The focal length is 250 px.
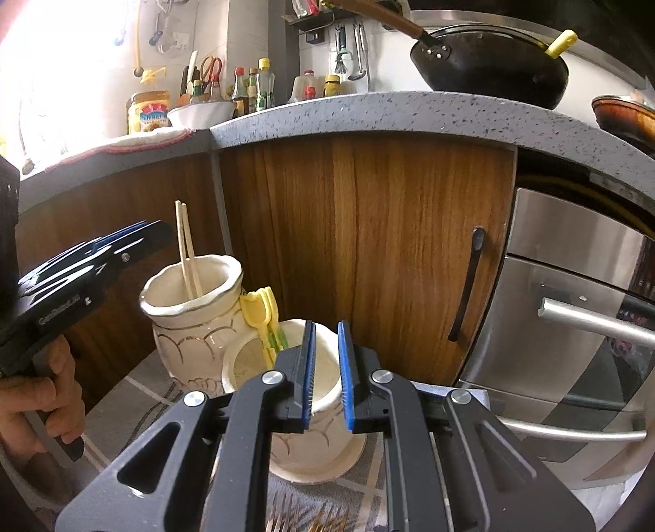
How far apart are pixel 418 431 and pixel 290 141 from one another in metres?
0.35

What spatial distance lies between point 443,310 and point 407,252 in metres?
0.09

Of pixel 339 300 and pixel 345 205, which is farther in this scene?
pixel 339 300

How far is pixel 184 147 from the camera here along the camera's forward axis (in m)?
0.33

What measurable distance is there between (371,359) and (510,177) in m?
0.23

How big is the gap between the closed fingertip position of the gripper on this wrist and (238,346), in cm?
6.5

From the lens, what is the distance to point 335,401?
11.9 cm

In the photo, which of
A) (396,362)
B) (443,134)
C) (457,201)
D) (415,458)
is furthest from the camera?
(396,362)

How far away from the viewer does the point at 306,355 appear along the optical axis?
3.56 inches

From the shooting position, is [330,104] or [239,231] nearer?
[330,104]

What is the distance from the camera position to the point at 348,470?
0.17 m

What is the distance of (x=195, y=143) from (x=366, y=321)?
0.40 meters

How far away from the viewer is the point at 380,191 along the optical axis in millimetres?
282

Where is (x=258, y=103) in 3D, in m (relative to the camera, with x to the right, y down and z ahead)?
(-0.191, -0.475, 0.597)

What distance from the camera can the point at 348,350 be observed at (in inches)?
3.66

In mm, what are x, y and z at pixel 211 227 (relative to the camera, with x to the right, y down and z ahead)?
(-223, -80, 456)

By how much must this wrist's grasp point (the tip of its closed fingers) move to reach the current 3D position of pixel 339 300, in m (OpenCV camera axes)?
(0.023, 0.014, 0.259)

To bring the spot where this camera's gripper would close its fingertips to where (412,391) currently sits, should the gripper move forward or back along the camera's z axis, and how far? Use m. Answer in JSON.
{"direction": "back", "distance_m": 0.062}

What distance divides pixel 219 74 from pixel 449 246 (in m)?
0.87

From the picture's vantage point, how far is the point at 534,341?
23.2 cm

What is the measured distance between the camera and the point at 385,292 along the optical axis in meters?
0.34

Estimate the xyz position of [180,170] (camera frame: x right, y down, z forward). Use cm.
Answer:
(-25.2, -17.1, 36.5)

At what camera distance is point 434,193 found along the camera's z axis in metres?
0.25

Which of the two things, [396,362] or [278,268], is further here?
[278,268]

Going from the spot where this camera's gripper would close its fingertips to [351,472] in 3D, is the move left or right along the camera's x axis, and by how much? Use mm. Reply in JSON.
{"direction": "right", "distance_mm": 22}

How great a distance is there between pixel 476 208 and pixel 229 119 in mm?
614

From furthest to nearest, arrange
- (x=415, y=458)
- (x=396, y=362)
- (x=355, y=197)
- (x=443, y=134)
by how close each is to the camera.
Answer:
(x=396, y=362) > (x=355, y=197) > (x=443, y=134) > (x=415, y=458)
